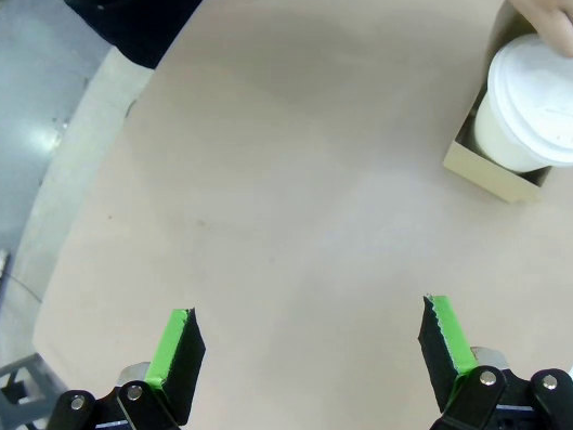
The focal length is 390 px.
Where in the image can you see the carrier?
(490, 167)

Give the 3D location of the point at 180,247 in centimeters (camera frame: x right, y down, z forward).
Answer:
(-12.2, 3.7, 44.0)

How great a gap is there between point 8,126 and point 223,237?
6.737 feet

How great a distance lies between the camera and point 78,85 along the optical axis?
1611 mm

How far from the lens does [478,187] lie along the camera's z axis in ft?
1.189

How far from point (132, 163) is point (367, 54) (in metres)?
0.311

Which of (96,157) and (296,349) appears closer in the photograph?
(296,349)

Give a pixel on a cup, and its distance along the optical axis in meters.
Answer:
[549,107], 0.193 meters

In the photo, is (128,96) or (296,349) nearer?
(296,349)

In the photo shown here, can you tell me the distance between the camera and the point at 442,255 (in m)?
0.367

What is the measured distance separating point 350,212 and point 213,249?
0.507 feet

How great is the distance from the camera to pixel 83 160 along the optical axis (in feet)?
5.106

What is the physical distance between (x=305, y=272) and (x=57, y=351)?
15.33 inches

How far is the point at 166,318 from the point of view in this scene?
438 millimetres

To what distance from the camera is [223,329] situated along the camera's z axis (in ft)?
1.374

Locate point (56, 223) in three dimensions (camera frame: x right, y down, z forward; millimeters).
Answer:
(-1050, 42, 1584)

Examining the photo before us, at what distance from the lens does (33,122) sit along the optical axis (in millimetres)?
1688

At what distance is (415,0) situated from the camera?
1.285ft

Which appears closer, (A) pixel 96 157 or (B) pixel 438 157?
(B) pixel 438 157
